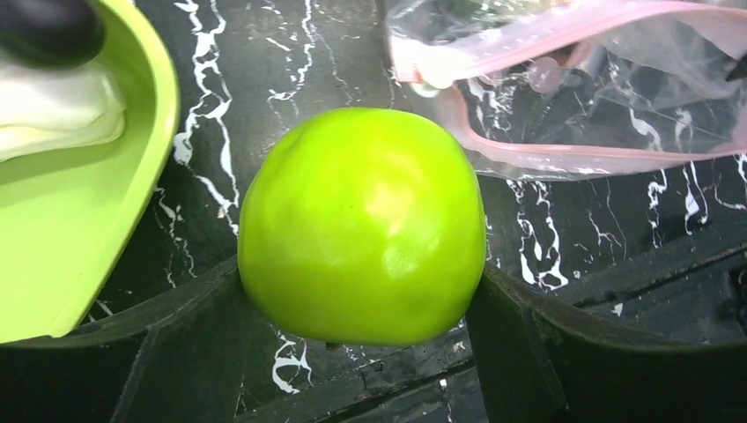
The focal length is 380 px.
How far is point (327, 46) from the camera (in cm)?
27.2
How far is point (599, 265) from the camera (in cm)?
32.1
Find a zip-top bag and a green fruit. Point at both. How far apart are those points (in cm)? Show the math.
Zip-top bag: at (580, 88), depth: about 31.6 cm
Green fruit: at (361, 226), depth: about 9.0 cm
Offset in the image plane: about 21.1 cm
Depth offset = 31.6 - 9.0 = 22.6 cm
Distance = sqrt(offset in the image plane^2 + depth offset^2) = sqrt(21.1^2 + 22.6^2) = 30.9 cm
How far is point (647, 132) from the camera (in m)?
0.333
